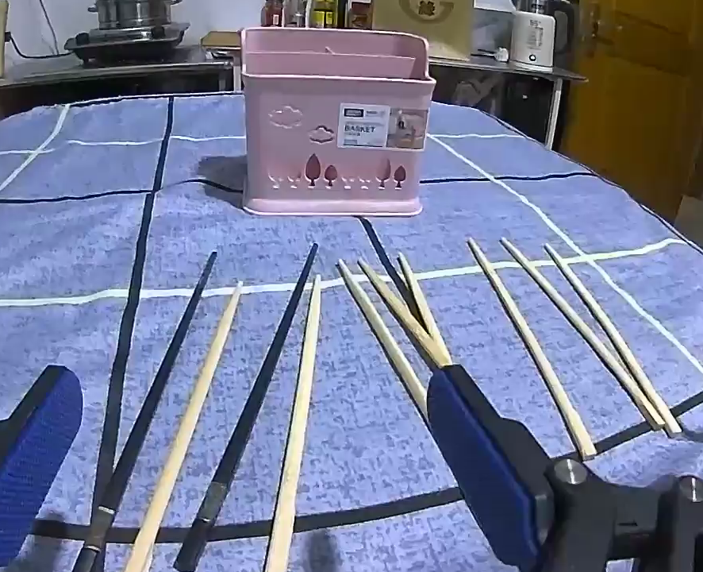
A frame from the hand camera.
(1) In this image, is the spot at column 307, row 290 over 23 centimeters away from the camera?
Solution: Yes
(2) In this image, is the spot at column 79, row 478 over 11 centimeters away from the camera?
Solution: Yes
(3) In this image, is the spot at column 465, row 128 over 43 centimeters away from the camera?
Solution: Yes
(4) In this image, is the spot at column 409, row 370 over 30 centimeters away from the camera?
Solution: No
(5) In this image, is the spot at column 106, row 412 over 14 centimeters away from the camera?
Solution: Yes
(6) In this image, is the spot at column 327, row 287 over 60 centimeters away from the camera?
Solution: No
